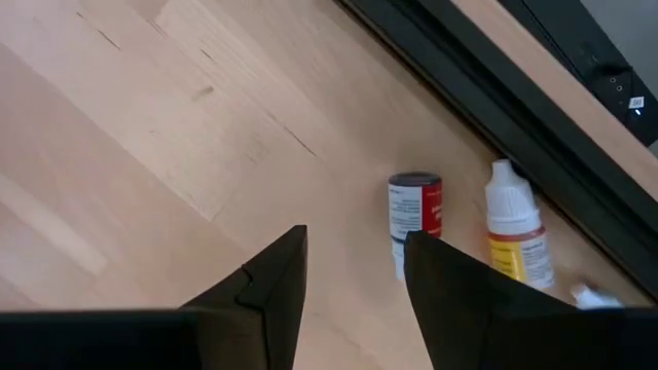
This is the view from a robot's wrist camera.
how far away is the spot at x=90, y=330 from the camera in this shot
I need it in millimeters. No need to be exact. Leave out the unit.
34
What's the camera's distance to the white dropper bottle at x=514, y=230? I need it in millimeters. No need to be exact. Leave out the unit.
114
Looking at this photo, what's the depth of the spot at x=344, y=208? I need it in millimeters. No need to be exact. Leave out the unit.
135
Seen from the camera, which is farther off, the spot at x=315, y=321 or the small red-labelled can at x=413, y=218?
spot at x=315, y=321
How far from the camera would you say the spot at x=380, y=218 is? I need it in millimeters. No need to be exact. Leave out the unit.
134
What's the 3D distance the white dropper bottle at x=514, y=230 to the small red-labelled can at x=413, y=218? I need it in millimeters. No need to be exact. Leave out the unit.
35
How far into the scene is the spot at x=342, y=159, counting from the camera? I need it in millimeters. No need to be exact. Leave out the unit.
131
